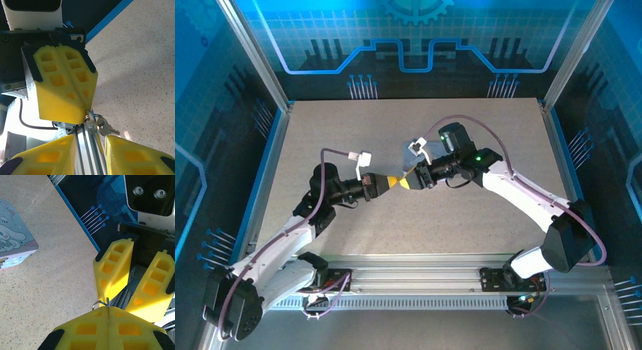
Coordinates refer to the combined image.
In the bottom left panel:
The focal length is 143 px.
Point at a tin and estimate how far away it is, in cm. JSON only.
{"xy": [8, 244], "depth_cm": 25.9}
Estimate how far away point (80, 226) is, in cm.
73.4
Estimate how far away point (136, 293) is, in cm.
10.7
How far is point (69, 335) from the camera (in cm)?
6.1
